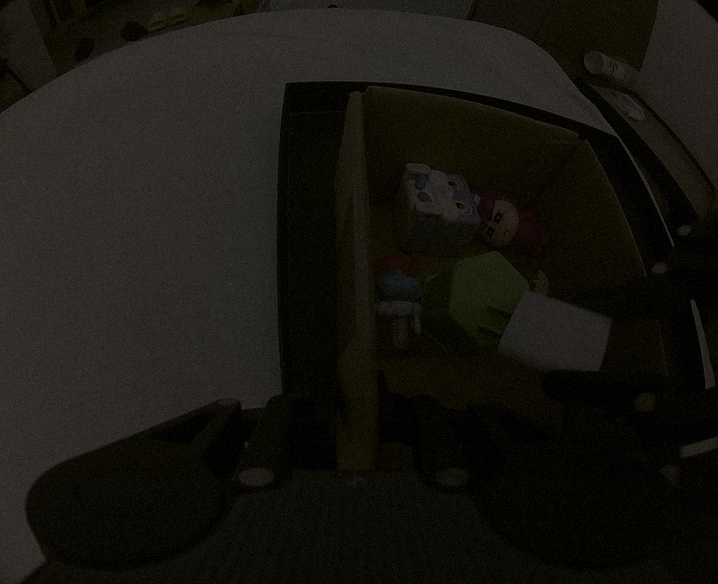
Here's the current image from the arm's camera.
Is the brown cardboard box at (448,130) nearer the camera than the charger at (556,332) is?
no
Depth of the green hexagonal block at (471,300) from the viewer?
Estimated at 6.0 inches.
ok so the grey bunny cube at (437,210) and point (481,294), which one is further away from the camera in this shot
It's the grey bunny cube at (437,210).
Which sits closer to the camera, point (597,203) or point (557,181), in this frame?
Point (597,203), I think.
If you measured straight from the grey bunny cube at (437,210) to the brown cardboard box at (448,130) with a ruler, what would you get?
Straight line: 1.9 inches.
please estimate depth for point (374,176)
Depth: 7.9 inches.
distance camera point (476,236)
The depth is 8.4 inches.
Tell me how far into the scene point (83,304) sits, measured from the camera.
Looks like 7.1 inches.
